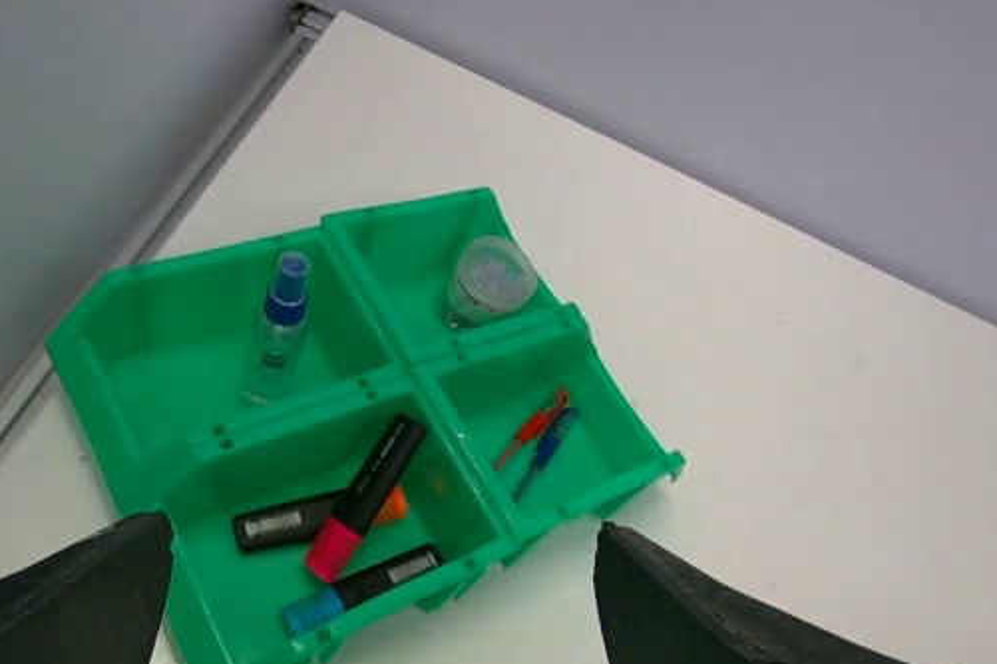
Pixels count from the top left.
### How far forward until the jaws are level with the metal rail near (20, 392) in cm? Round it. Digits only.
25

### Left or right of the gripper: the metal rail near (20, 392)?
left

